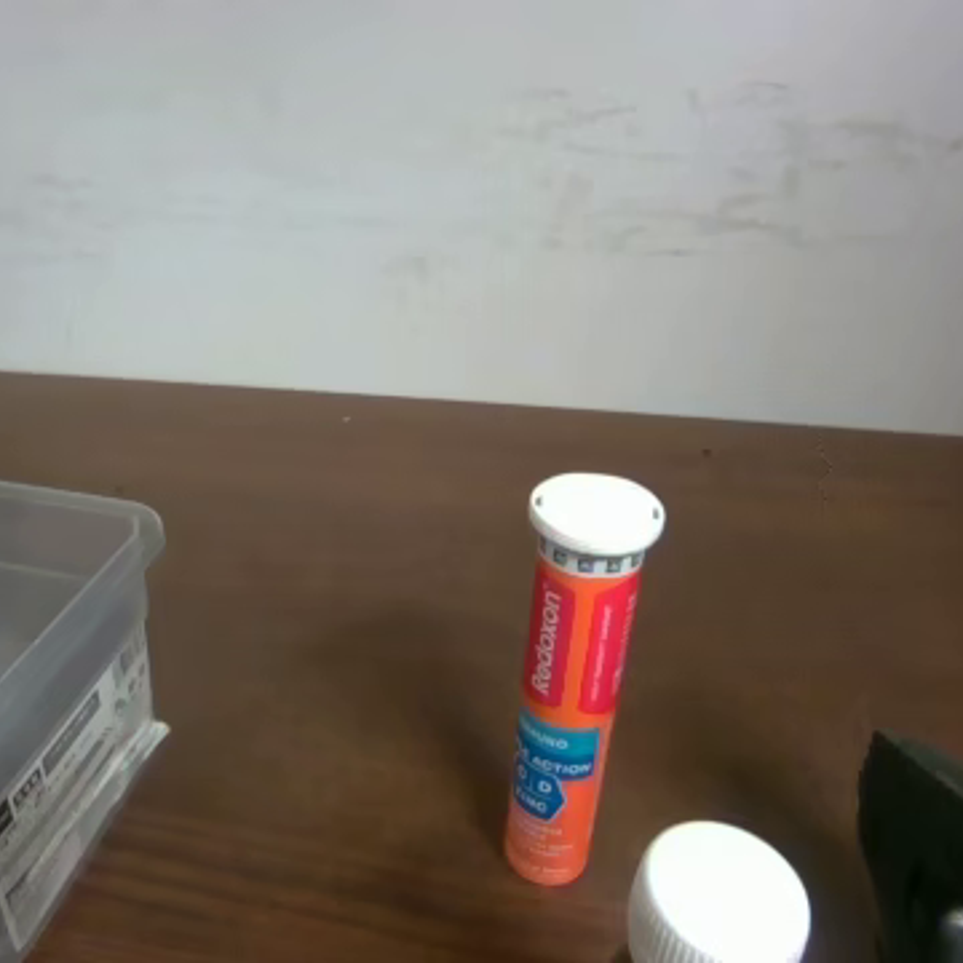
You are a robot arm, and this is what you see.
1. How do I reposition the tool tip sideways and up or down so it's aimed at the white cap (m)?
Translate 0.061 m right and 0.058 m down.
